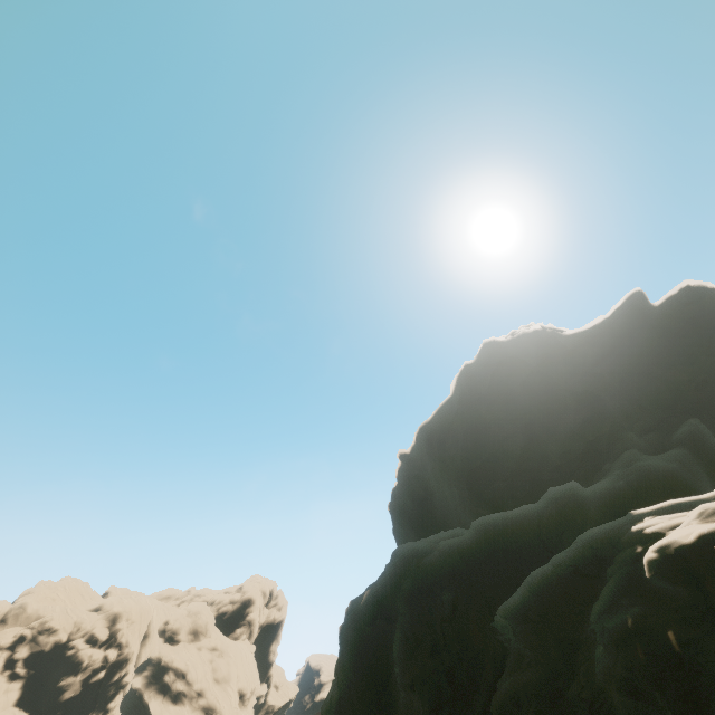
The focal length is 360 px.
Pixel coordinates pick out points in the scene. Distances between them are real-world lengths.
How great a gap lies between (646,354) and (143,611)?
9736 cm

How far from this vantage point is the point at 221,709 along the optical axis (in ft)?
249

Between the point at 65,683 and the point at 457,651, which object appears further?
the point at 65,683

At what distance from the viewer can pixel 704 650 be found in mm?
9445

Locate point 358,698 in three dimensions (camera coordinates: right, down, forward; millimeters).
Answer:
(36, 21883, 22922)

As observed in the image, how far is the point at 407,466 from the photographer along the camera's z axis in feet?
173

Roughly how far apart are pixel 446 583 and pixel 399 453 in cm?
3101

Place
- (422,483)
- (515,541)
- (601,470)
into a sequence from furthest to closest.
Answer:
(422,483)
(601,470)
(515,541)

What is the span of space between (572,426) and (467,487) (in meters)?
12.6

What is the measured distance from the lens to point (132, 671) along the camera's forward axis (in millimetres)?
65750

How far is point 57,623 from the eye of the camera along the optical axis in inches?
2606

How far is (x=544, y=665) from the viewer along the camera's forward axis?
1507cm

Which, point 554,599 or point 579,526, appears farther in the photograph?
point 579,526

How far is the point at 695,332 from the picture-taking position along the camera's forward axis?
1410 inches

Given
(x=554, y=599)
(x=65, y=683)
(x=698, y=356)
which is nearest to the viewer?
(x=554, y=599)

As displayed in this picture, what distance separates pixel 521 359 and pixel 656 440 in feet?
46.5

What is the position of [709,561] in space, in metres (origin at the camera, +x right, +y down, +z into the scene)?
(10.51, 6.08, 10.66)

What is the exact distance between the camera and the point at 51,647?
63438mm

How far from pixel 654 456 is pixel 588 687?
21101 millimetres

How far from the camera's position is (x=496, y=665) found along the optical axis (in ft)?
61.2

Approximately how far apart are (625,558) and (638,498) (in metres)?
13.4

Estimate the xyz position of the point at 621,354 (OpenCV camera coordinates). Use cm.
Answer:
(2813, -30, 3806)

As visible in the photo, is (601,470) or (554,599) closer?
(554,599)
